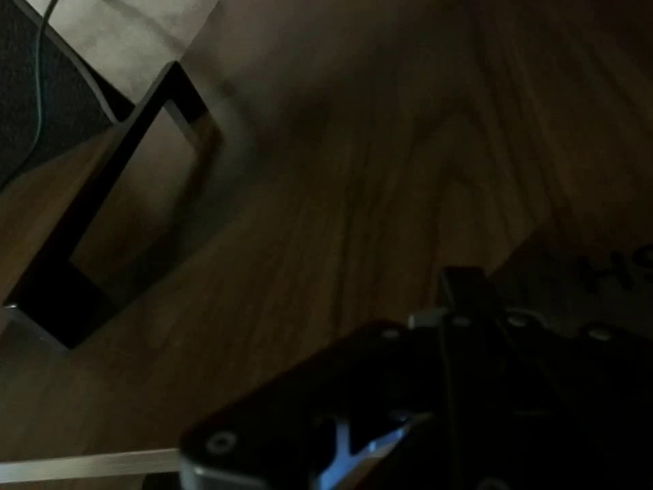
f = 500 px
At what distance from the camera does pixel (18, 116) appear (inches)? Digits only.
48

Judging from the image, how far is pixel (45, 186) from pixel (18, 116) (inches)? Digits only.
13

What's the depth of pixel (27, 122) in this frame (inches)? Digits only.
48

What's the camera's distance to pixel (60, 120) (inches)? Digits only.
47

